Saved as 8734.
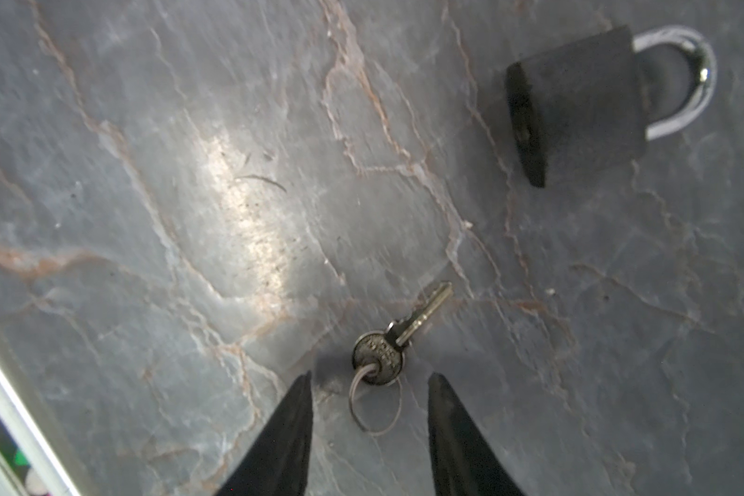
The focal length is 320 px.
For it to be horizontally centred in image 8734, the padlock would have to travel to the left.
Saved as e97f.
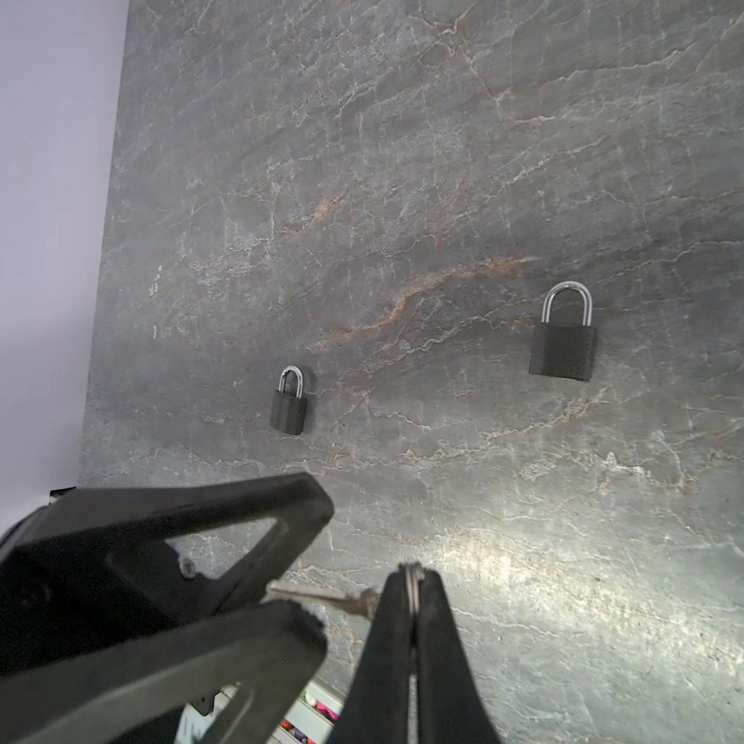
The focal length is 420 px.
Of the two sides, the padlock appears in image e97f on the right.
